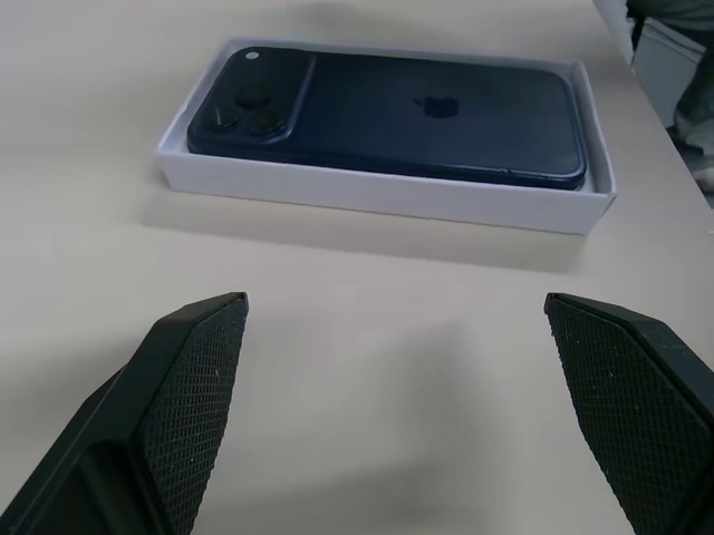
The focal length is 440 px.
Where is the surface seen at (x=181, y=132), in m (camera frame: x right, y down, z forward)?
(-0.072, -0.056, 0.178)

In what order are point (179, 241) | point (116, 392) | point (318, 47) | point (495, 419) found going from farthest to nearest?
point (318, 47), point (179, 241), point (495, 419), point (116, 392)

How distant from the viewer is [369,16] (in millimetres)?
256

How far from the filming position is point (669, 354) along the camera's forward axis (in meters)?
0.067

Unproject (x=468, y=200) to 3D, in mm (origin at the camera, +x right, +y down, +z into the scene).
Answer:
(40, -25, 159)

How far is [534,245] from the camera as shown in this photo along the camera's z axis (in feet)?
0.528

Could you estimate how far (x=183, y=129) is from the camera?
0.179 m

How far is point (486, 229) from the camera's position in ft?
0.542

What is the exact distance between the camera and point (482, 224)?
16.6 centimetres

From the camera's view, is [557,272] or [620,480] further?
[557,272]

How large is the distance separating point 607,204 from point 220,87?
0.159m

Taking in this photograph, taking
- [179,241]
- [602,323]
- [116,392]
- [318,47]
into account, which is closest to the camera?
[116,392]

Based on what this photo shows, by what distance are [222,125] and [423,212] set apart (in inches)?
3.33

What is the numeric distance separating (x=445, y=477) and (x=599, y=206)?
108 mm

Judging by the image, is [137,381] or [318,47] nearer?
[137,381]

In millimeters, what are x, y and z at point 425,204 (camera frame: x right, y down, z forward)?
(25, -24, 162)

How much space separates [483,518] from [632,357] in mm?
56

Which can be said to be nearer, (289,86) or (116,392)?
(116,392)

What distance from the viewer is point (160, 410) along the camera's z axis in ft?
0.198

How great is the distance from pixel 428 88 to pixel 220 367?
15.1 centimetres

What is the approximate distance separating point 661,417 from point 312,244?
118 mm

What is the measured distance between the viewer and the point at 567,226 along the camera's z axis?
16.2 cm

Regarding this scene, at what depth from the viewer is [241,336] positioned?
0.098 metres
